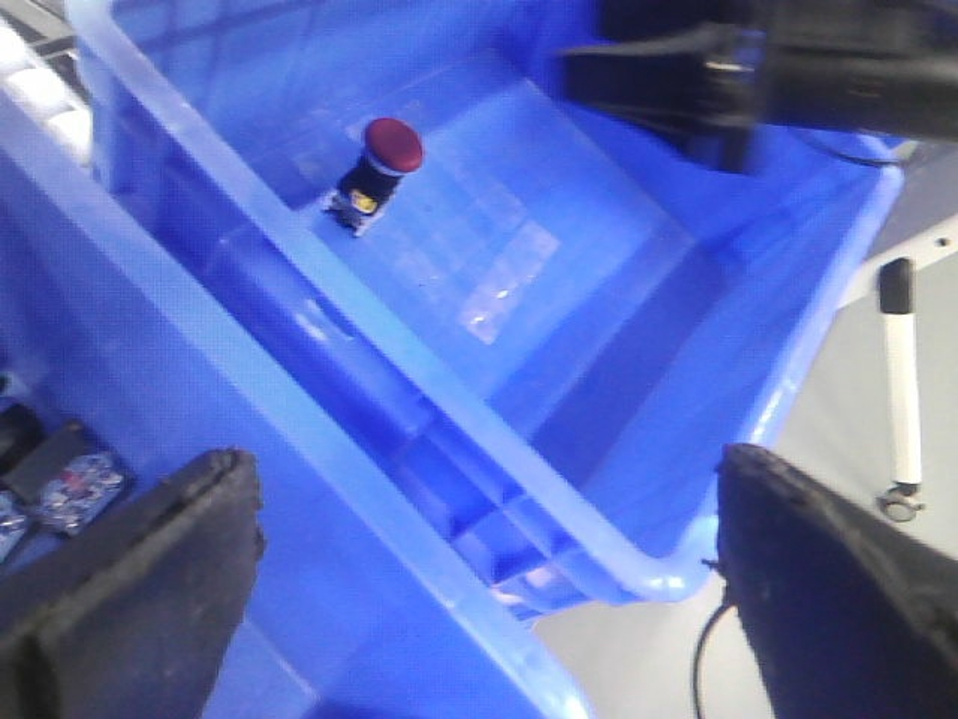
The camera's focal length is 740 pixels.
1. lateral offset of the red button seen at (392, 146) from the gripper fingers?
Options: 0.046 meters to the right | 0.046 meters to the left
0.046 meters to the left
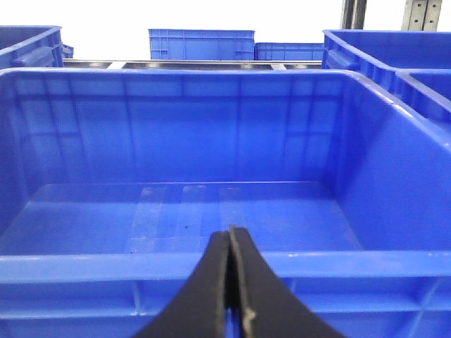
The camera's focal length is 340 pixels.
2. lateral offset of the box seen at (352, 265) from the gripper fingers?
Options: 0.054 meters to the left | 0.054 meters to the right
0.054 meters to the right
